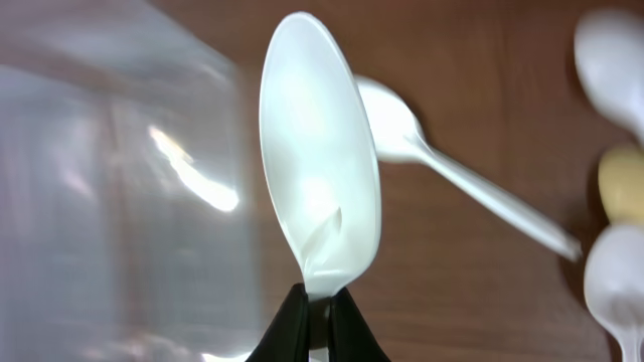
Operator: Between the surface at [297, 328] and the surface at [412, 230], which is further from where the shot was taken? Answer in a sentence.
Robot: Between the surface at [412, 230] and the surface at [297, 328], the greater distance from the camera belongs to the surface at [412, 230].
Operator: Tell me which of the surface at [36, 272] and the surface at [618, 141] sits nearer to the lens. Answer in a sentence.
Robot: Out of the surface at [36, 272] and the surface at [618, 141], closest to the camera is the surface at [618, 141].
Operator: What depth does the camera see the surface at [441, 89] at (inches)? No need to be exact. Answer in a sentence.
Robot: Seen from the camera, the surface at [441, 89] lies at a depth of 8 inches.
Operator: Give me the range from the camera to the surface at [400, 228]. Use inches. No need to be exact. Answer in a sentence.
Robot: The photo places the surface at [400, 228] at a depth of 8 inches.
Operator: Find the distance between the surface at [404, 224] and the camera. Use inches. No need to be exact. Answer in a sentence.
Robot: In camera coordinates, the surface at [404, 224] has a depth of 8 inches.
